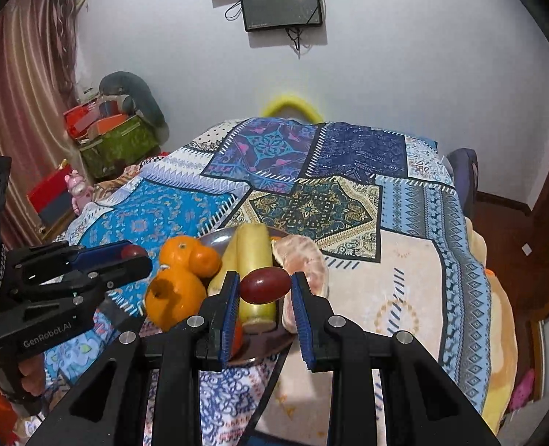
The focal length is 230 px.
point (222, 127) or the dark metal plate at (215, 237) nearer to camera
Pretty sure it's the dark metal plate at (215, 237).

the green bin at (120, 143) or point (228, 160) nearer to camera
Pretty sure it's point (228, 160).

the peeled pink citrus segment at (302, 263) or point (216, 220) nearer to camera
Pretty sure it's the peeled pink citrus segment at (302, 263).

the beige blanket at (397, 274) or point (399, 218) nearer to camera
Pretty sure it's the beige blanket at (397, 274).

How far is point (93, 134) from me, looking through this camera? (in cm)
About 100.1 cm.

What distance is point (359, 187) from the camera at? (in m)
Looks like 0.384 m.

